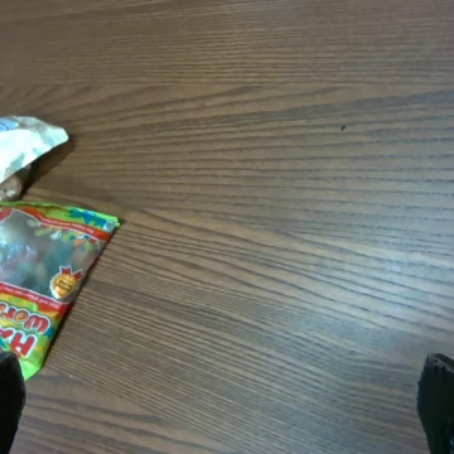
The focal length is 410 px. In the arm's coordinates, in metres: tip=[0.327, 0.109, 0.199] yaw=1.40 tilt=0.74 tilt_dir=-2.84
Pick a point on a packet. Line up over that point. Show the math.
Packet: at (47, 238)
Going straight down, the gripper lands at: (334, 336)
Error right in the image ≈ -0.241 m
Error up in the image ≈ 0.078 m
Image right, in the arm's axes = (cos(yaw), sin(yaw)) = (cos(1.40), sin(1.40)) = (0.170, 0.985)
Image up, in the arm's axes = (-sin(yaw), cos(yaw)) = (-0.985, 0.170)
Move = error right · image right + error up · image up = -0.241 · (0.170, 0.985) + 0.078 · (-0.985, 0.170) = (-0.118, -0.224) m
Target = tip + move = (0.327, 0.109) + (-0.118, -0.224) = (0.209, -0.115) m
Length of the move = √((-0.118)² + (-0.224)²) = 0.253 m
Lined up before moving (within 0.02 m)? 0.253 ≥ 0.02, so no
